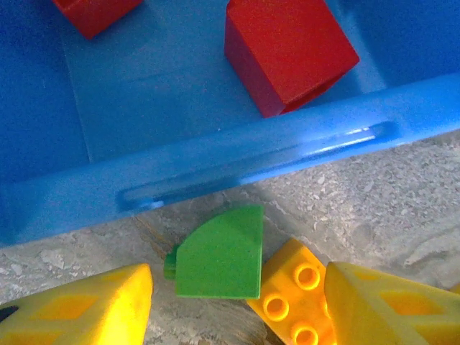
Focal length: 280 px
[request] The yellow lego at (295, 287) doesn't move. Which way, right or left, does the green lego at (219, 255) need to travel in the image to reach it?
[reply] right
[request] Judging by the picture, is the gripper right of the red lego at (287, 50) or left of it?
[reply] left
[request] fingertips short of the red lego at (287, 50) after moving the gripper 0.02 metres forward? Yes or no?
[reply] yes
